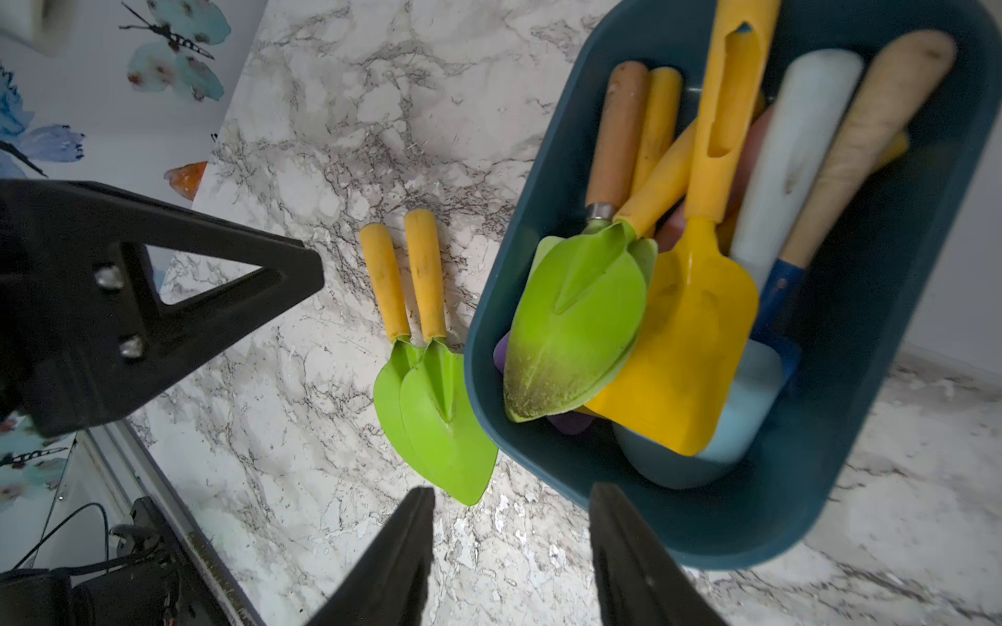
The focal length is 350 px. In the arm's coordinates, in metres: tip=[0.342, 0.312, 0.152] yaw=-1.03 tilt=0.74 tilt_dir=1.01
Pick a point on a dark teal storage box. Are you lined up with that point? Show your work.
Dark teal storage box: at (728, 525)
Spot straight below the gripper: (583, 443)
Gap right in the image ≈ 0.066 m
Gap up in the image ≈ -0.026 m
Image right, in the arm's axes = (cos(yaw), sin(yaw)) = (cos(-1.03), sin(-1.03)) = (0.515, -0.857)
Image up, in the arm's axes = (-sin(yaw), cos(yaw)) = (0.857, 0.515)
Move = gap right · image right + gap up · image up = 0.066 · (0.515, -0.857) + (-0.026) · (0.857, 0.515) = (0.012, -0.070) m
Goal = tip + move = (0.342, 0.312) + (0.012, -0.070) = (0.354, 0.242) m
Length of the move = √(0.012² + (-0.070)²) = 0.071 m
Lined up (within 0.02 m)? 0.071 ≥ 0.02, so no
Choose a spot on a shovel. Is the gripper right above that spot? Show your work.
Shovel: at (457, 450)
Spot straight below the gripper: (583, 443)
Gap right in the image ≈ -0.089 m
Gap up in the image ≈ -0.012 m
Image right, in the arm's axes = (cos(yaw), sin(yaw)) = (cos(-1.03), sin(-1.03)) = (0.515, -0.857)
Image up, in the arm's axes = (-sin(yaw), cos(yaw)) = (0.857, 0.515)
Move = gap right · image right + gap up · image up = -0.089 · (0.515, -0.857) + (-0.012) · (0.857, 0.515) = (-0.056, 0.070) m
Goal = tip + move = (0.342, 0.312) + (-0.056, 0.070) = (0.286, 0.382) m
Length of the move = √((-0.056)² + 0.070²) = 0.090 m
Lined up (within 0.02 m)? 0.090 ≥ 0.02, so no
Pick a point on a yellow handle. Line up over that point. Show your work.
Yellow handle: at (419, 220)
Spot straight below the gripper: (583, 443)
Gap right in the image ≈ -0.121 m
Gap up in the image ≈ 0.147 m
Image right, in the arm's axes = (cos(yaw), sin(yaw)) = (cos(-1.03), sin(-1.03)) = (0.515, -0.857)
Image up, in the arm's axes = (-sin(yaw), cos(yaw)) = (0.857, 0.515)
Move = gap right · image right + gap up · image up = -0.121 · (0.515, -0.857) + 0.147 · (0.857, 0.515) = (0.064, 0.179) m
Goal = tip + move = (0.342, 0.312) + (0.064, 0.179) = (0.406, 0.491) m
Length of the move = √(0.064² + 0.179²) = 0.190 m
Lined up to begin with (within 0.02 m)? 0.190 ≥ 0.02, so no
